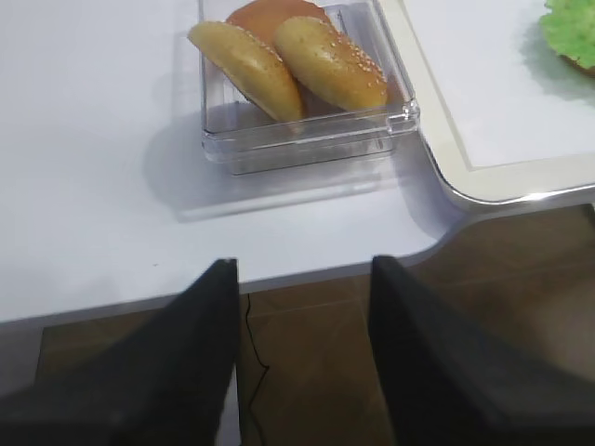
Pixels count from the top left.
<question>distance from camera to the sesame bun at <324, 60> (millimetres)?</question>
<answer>283 millimetres</answer>
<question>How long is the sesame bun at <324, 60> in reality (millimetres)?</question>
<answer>82 millimetres</answer>
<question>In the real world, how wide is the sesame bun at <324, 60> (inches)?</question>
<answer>1.7 inches</answer>
